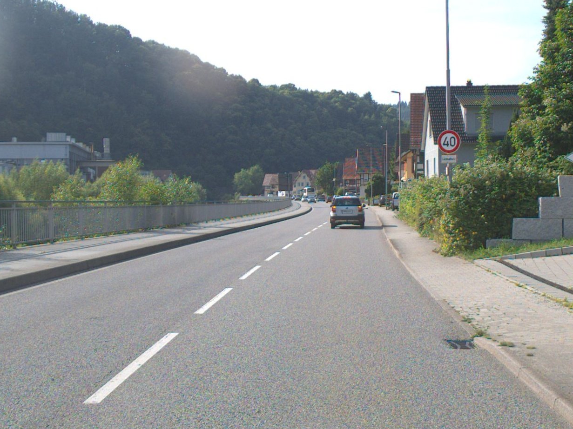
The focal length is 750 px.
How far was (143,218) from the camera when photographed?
31803mm

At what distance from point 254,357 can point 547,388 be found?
279cm

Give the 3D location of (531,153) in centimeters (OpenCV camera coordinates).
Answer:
(703, -167, 2119)

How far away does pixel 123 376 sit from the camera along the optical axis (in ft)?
21.7

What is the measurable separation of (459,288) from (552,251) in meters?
4.88

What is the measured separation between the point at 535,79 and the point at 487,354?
16149 millimetres

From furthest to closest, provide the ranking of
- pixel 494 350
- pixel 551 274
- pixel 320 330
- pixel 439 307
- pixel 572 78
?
pixel 572 78 > pixel 551 274 > pixel 439 307 > pixel 320 330 > pixel 494 350

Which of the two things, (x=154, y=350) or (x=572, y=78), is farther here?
(x=572, y=78)

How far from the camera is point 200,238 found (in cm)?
2843

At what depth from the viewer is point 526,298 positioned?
35.7 ft

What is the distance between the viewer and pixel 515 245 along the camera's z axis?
17673 mm

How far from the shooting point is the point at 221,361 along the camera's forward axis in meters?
7.13

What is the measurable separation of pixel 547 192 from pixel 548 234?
3.94ft

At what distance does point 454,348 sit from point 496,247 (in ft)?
34.3

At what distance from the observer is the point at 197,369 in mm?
6850

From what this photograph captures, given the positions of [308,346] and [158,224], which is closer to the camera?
[308,346]

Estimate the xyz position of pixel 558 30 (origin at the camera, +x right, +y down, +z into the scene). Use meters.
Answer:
(7.82, -5.05, 21.14)

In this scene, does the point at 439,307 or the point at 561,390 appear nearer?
the point at 561,390

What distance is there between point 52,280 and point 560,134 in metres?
13.4

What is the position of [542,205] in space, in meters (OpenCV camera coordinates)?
(6.25, -0.21, 18.00)

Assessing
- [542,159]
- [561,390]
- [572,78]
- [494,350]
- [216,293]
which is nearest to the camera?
[561,390]

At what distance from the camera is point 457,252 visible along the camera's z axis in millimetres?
18915

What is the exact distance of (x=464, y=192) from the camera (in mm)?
18875
